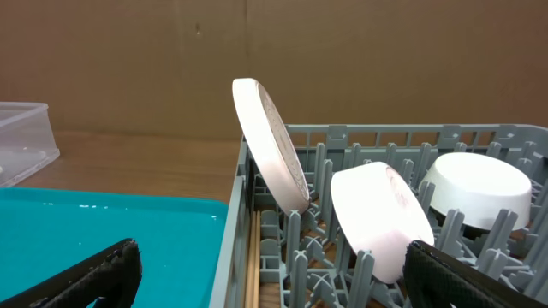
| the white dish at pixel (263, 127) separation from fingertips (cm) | 17.6 |
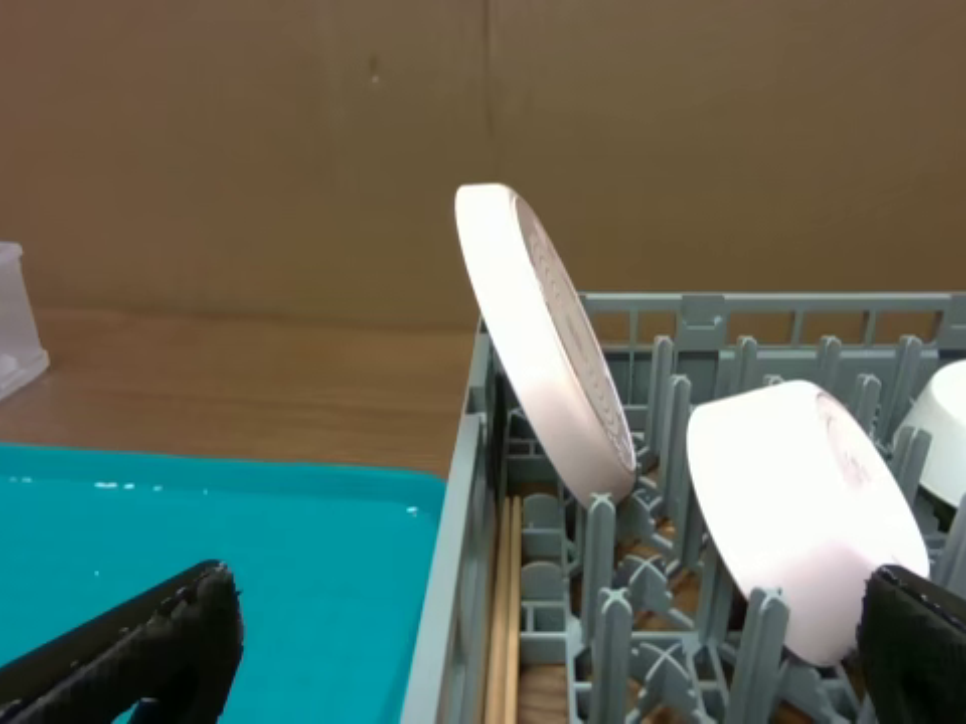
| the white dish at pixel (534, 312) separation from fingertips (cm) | 17.4 |
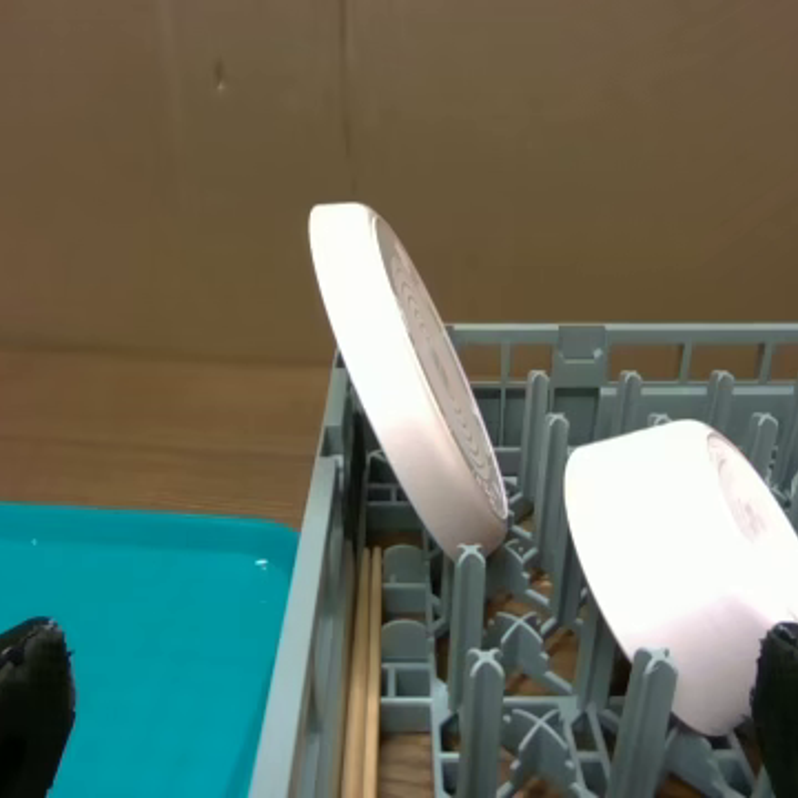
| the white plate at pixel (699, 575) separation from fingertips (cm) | 16.5 |
